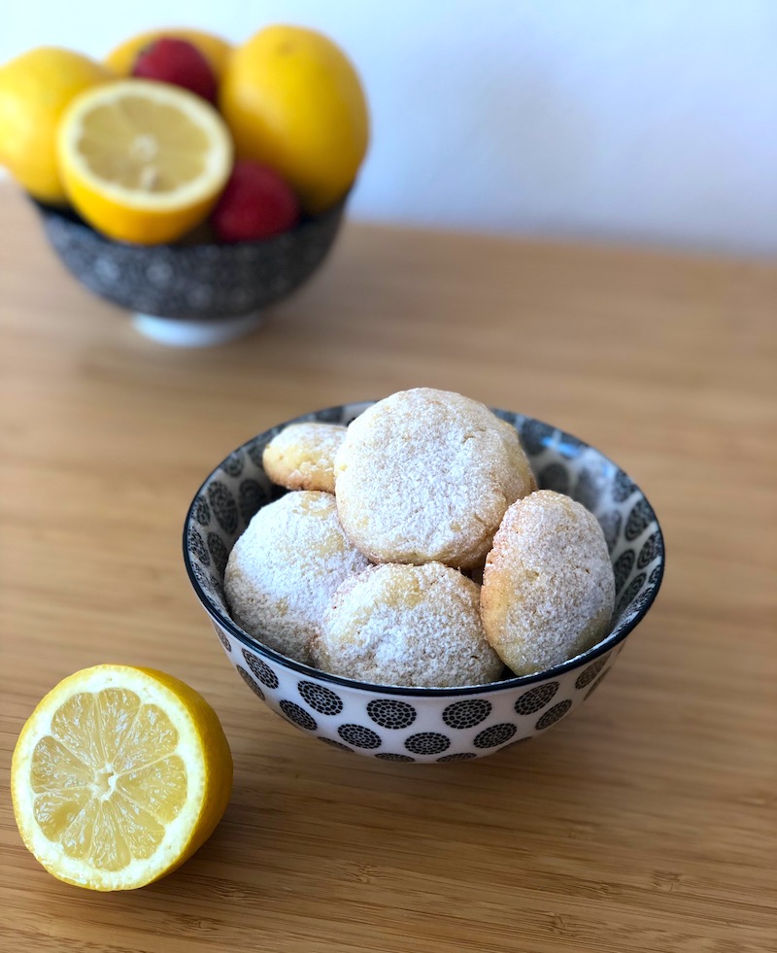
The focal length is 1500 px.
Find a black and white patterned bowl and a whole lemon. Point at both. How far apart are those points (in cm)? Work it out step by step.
Black and white patterned bowl: pixel (428, 709), depth ≈ 37.4 cm
Whole lemon: pixel (297, 111), depth ≈ 58.9 cm
Offset in the image plane ≈ 20.7 cm
Depth offset = 58.9 - 37.4 = 21.5 cm
Distance = √(offset in the image plane² + depth offset²) = √(20.7² + 21.5²) = 29.8 cm
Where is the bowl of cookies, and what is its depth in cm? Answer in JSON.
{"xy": [421, 574], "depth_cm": 38.9}
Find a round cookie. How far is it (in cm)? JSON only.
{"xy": [428, 479], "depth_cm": 40.3}
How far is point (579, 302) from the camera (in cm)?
68.1
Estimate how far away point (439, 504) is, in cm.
40.0
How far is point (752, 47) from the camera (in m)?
0.716
